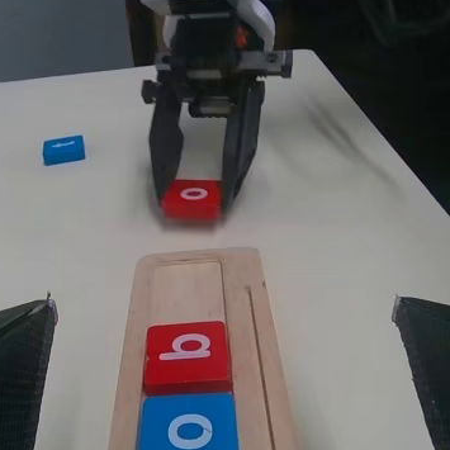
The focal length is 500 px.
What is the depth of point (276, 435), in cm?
15.4
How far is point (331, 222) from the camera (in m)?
0.27
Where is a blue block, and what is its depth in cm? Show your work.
Pixel: (66, 150)
Edges: (42, 154), (84, 147)
Size in pixels = sqrt((84 - 42)^2 + (154 - 147)^2) = 43 px
True size ≈ 3.1 cm
Depth = focal length * true size / size in pixels = 500 * 3.1 / 43 = 36.0 cm
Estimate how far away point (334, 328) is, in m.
0.20
